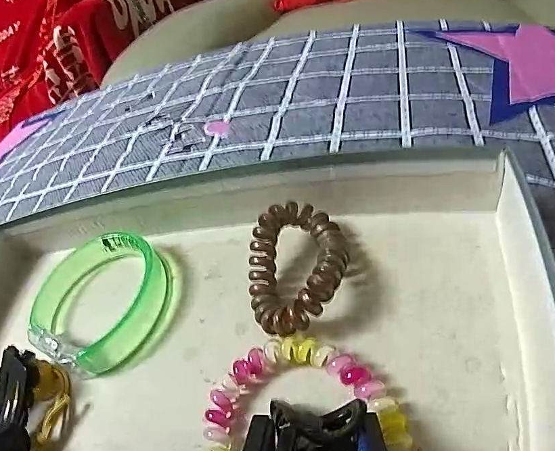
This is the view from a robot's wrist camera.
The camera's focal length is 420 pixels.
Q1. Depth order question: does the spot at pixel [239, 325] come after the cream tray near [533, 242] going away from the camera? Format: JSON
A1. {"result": true}

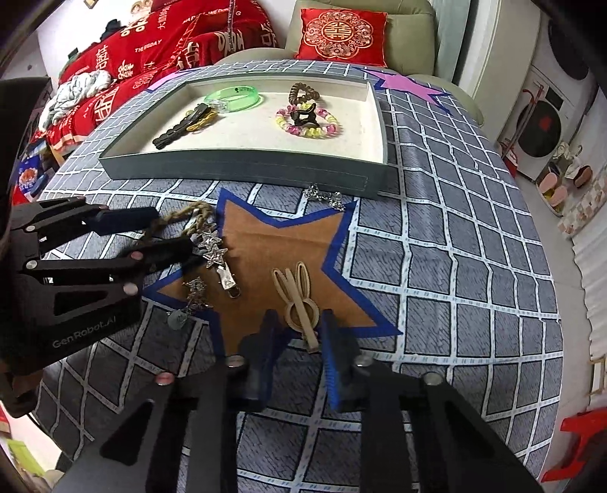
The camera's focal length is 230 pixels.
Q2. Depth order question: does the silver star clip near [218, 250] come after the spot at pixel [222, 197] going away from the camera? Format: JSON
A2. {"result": false}

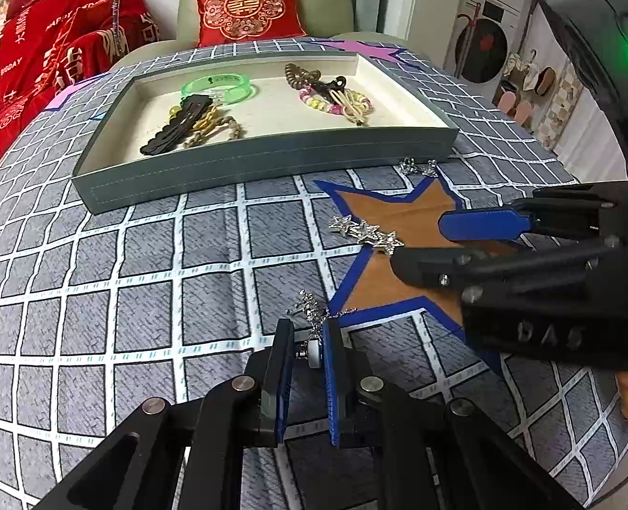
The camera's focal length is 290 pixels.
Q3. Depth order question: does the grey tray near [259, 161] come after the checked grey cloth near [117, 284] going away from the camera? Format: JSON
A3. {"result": true}

